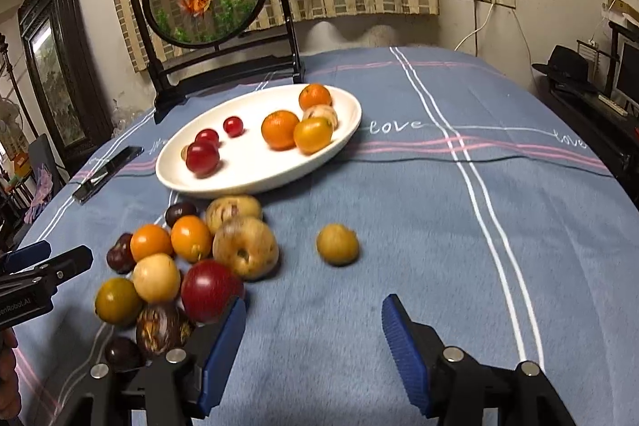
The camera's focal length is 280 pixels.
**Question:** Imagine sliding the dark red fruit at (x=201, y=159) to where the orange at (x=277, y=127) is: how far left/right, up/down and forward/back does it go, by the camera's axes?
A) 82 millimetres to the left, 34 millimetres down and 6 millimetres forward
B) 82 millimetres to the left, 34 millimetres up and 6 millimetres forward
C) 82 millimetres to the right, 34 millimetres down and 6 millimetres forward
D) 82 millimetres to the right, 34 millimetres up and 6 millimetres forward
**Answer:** D) 82 millimetres to the right, 34 millimetres up and 6 millimetres forward

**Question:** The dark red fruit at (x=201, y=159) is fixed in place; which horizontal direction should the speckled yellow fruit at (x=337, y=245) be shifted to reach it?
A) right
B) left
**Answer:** B) left

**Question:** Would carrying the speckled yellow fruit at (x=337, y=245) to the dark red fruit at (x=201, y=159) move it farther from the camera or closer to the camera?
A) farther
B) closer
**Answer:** A) farther

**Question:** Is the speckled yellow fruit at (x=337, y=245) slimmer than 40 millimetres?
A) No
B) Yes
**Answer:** B) Yes

